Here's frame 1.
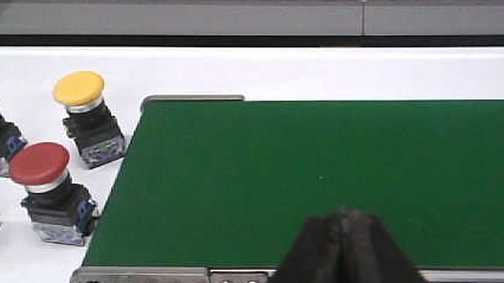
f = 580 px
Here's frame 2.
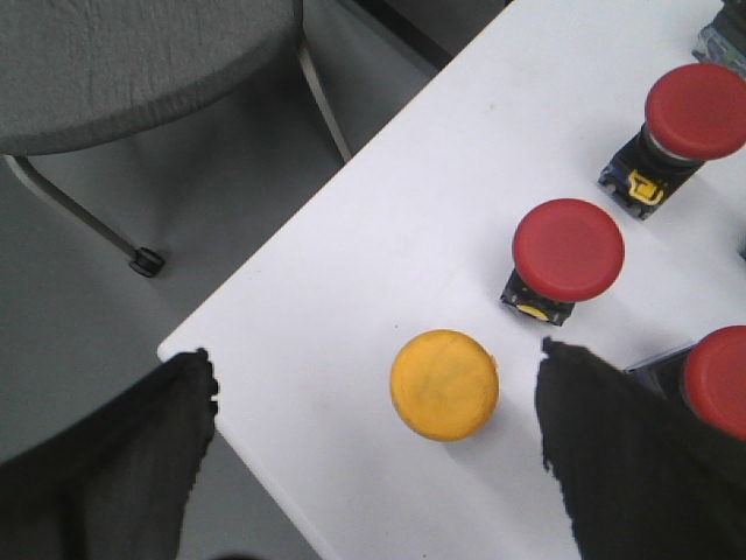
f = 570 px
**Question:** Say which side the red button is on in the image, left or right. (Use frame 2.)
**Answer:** Right.

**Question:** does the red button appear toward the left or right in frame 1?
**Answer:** Left.

